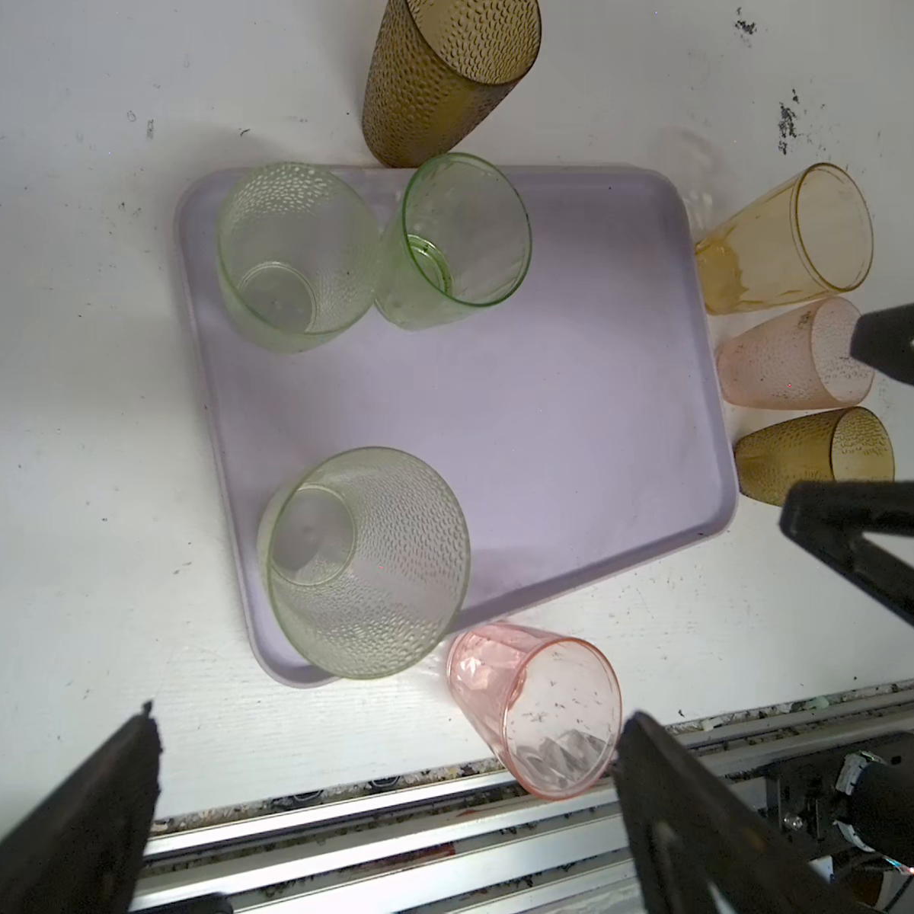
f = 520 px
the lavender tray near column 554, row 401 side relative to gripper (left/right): right
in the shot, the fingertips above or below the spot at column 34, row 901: above
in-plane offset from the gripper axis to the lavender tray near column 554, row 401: right 12.2 cm; down 4.9 cm
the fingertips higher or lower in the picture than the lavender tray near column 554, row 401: lower
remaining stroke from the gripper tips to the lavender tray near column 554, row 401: 27.3 cm
